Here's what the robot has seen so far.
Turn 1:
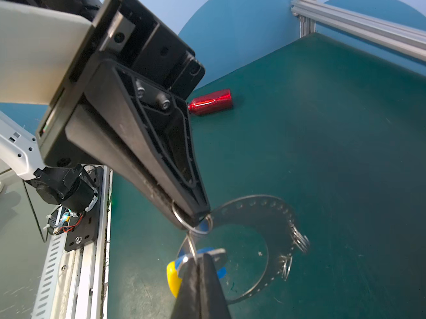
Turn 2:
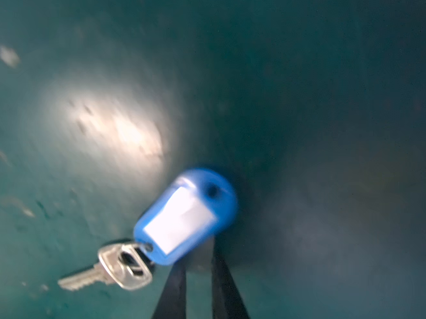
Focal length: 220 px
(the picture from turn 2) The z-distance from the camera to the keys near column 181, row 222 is 80 millimetres.
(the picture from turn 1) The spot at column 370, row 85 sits 494 millimetres from the camera.
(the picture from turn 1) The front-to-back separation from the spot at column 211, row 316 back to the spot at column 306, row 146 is 381 millimetres.
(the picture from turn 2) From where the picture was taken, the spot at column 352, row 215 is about 84 millimetres away.
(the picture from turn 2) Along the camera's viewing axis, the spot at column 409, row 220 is 84 millimetres out.
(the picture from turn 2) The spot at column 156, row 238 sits 84 millimetres from the camera.
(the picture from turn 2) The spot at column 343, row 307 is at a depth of 107 millimetres.
